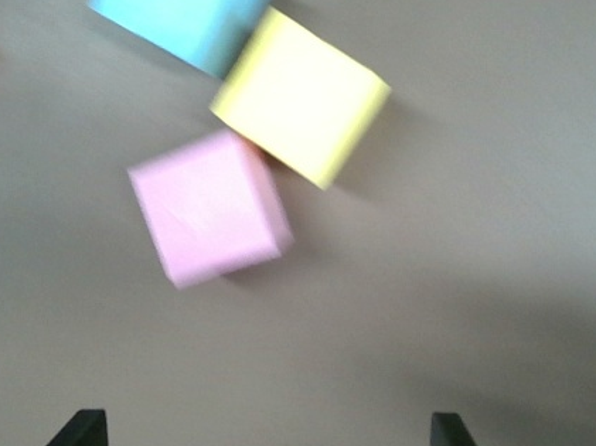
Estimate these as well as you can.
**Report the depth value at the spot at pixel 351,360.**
348 mm

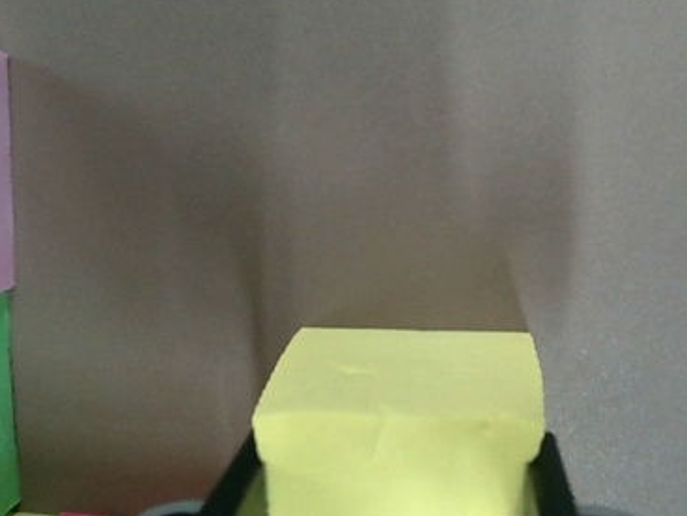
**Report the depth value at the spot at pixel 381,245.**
191 mm

